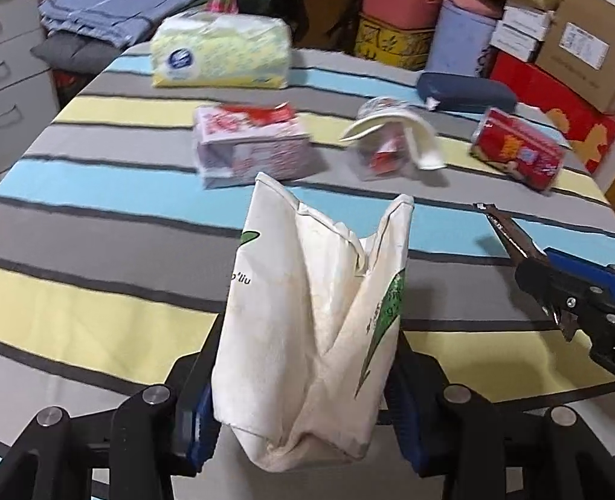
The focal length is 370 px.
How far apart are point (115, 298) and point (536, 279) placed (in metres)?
0.208

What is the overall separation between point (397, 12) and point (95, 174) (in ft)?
3.111

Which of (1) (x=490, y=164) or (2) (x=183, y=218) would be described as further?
(1) (x=490, y=164)

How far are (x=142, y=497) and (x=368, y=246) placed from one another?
91 millimetres

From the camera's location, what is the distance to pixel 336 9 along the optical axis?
920 millimetres

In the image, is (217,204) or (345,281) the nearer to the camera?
(345,281)

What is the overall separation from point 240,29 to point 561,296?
31.9 centimetres

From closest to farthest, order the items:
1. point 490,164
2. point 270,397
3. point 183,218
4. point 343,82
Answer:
point 270,397 < point 183,218 < point 490,164 < point 343,82

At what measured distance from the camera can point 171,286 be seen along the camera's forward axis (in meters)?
0.181

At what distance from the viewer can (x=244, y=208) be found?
0.224m

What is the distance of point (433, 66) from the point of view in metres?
0.943

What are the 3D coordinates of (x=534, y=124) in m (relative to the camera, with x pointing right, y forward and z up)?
(0.293, 0.392, 0.156)

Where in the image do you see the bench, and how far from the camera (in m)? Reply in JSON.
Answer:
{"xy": [72, 305], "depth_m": 0.162}

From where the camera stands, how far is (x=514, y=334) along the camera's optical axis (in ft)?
0.627

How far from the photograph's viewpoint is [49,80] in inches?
30.95

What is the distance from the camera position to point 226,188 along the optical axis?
0.233 meters

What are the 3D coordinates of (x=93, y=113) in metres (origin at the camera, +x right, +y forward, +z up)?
(-0.189, 0.272, 0.117)

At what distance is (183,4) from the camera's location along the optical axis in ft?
1.691
